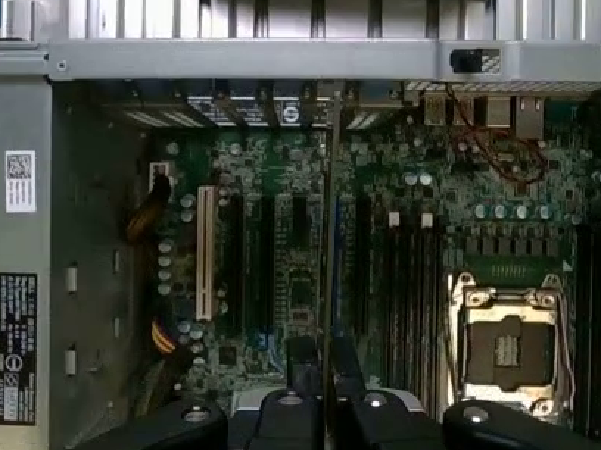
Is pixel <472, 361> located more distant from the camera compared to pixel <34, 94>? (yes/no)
Yes.
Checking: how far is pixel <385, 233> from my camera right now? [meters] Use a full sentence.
By my estimate, pixel <385, 233> is 0.382 meters from the camera.
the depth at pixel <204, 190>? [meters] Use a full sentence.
In this image, the depth of pixel <204, 190> is roughly 0.366 meters.
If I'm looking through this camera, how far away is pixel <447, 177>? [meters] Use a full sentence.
From the viewpoint of this photo, pixel <447, 177> is 0.381 meters away.
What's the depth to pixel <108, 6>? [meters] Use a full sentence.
From where the picture was taken, pixel <108, 6> is about 0.390 meters away.
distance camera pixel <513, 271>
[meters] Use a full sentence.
The depth of pixel <513, 271> is 0.385 meters.
